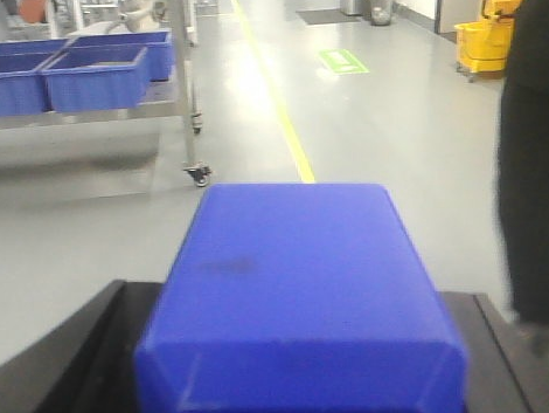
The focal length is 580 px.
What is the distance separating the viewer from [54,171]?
105.80 inches

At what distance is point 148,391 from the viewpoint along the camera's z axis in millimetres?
73

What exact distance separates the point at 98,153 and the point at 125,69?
81.6 centimetres

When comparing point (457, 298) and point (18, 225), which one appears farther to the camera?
point (18, 225)

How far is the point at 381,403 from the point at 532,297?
153.4 centimetres

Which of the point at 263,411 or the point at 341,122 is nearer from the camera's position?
the point at 263,411

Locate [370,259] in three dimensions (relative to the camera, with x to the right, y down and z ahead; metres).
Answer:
(0.015, 0.008, 0.091)

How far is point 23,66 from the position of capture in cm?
250.5

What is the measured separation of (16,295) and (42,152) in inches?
49.09

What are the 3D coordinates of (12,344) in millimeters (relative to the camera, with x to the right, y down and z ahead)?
(-735, 387, 1640)

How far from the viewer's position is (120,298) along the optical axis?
0.328 feet

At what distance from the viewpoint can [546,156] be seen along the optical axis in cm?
121.4

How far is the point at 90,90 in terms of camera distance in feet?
7.116

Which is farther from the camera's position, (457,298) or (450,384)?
(457,298)

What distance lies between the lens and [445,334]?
0.241 feet

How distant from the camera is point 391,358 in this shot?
0.071 meters

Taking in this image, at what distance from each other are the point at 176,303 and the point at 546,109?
1.234m
